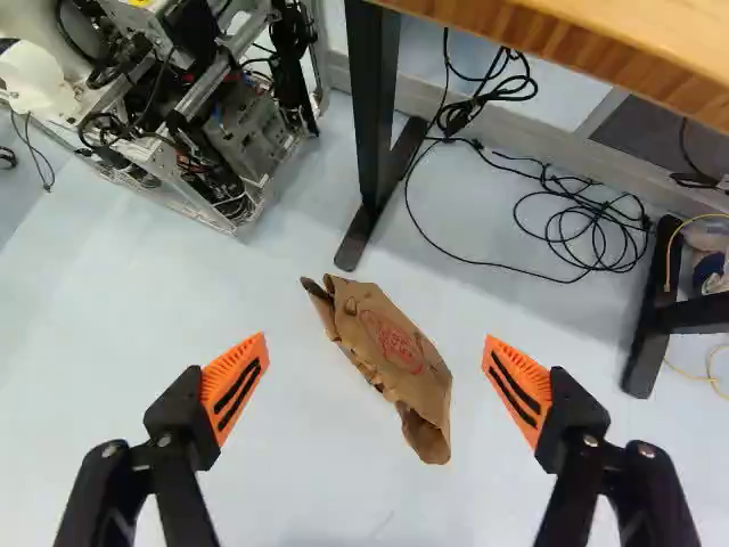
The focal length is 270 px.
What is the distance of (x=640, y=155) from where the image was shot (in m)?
0.76

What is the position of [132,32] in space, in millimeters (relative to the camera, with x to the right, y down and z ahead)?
(-388, -403, 412)

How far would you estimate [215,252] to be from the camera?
83.6cm

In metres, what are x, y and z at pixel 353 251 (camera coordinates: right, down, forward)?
(-0.064, -0.099, 0.818)

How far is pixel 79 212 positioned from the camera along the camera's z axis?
876mm

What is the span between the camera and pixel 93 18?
0.41m

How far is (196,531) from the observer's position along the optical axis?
0.253 feet

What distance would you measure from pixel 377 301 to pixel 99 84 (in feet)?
2.13

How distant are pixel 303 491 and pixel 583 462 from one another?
0.79 m

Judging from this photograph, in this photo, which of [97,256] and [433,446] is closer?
[433,446]

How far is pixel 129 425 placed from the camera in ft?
2.35

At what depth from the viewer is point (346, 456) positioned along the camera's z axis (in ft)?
2.30

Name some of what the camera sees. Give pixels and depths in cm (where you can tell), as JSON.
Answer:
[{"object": "brown paper bag", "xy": [393, 358], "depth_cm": 53.1}, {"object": "coiled black cables", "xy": [592, 234]}, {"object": "floor", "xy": [291, 480], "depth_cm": 68.9}]

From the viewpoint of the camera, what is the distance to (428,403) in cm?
47.9

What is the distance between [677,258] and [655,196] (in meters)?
0.21

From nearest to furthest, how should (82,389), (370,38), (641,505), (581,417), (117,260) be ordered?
(641,505), (581,417), (370,38), (82,389), (117,260)

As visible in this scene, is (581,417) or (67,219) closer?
(581,417)

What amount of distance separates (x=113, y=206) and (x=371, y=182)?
0.88 meters
